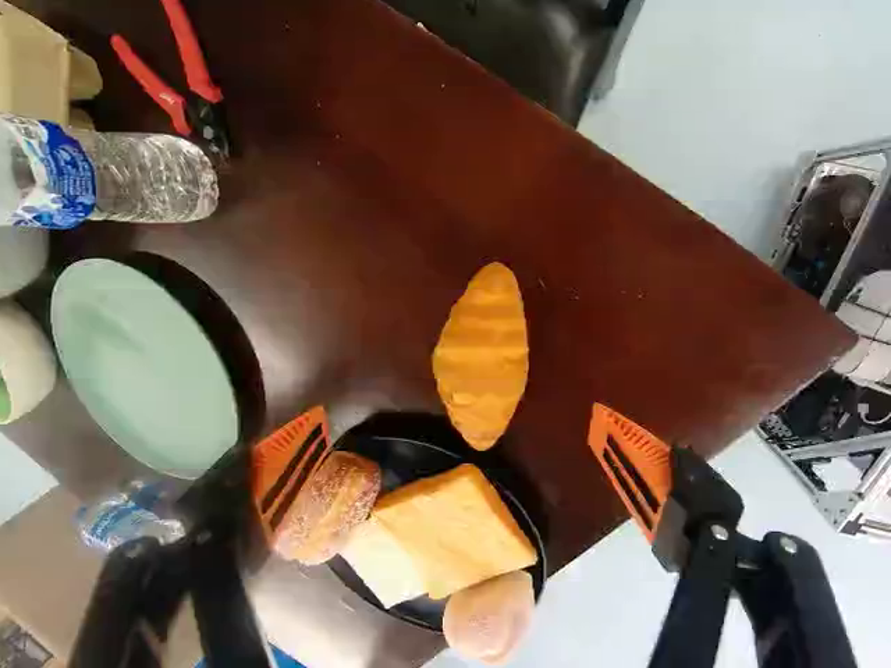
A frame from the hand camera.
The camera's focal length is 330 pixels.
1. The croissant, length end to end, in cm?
13.2
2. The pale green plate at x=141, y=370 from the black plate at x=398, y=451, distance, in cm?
31.1
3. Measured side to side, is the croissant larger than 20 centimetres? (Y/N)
N
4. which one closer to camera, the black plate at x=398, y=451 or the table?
table
